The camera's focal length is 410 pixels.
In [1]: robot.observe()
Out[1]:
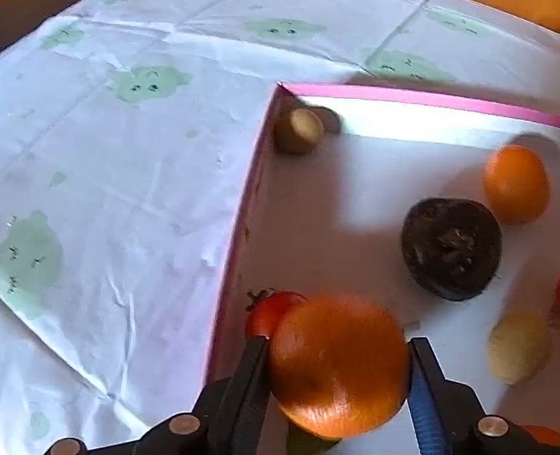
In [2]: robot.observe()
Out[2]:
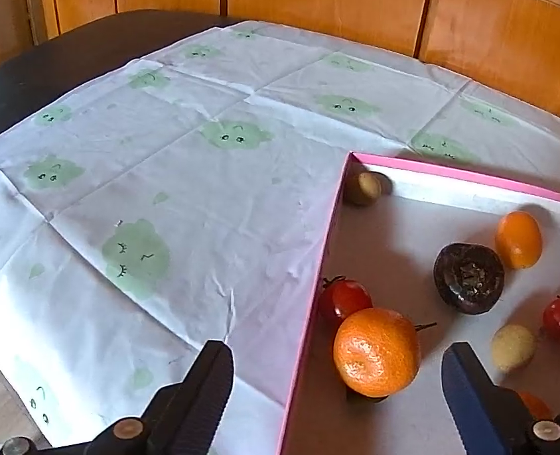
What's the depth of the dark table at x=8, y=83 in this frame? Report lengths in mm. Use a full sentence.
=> From the viewpoint of this photo, the dark table at x=8, y=83 is 490mm away.
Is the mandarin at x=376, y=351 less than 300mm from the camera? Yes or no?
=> yes
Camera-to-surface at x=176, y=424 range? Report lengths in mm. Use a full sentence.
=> The surface at x=176, y=424 appears at a camera distance of 78mm.
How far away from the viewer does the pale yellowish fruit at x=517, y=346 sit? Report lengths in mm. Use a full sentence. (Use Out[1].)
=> The estimated depth of the pale yellowish fruit at x=517, y=346 from the camera is 123mm.
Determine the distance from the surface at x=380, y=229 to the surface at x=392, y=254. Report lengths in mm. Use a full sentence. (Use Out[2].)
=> The surface at x=392, y=254 lies at a distance from the surface at x=380, y=229 of about 23mm.
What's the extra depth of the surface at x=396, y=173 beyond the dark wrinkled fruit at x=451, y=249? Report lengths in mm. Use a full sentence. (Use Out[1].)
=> Taking the dark wrinkled fruit at x=451, y=249 as the reference, the surface at x=396, y=173 is farther away by 56mm.
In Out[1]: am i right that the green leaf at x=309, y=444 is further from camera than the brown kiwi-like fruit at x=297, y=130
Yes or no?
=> no
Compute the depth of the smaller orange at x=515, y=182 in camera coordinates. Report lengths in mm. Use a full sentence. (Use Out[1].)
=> Judging by eye, the smaller orange at x=515, y=182 is 163mm from the camera.
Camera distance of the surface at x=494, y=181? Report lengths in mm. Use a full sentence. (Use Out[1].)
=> The image puts the surface at x=494, y=181 at a depth of 170mm.
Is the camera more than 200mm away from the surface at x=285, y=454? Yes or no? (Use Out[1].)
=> no
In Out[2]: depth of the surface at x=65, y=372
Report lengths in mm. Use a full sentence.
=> The distance between the camera and the surface at x=65, y=372 comes out to 195mm.
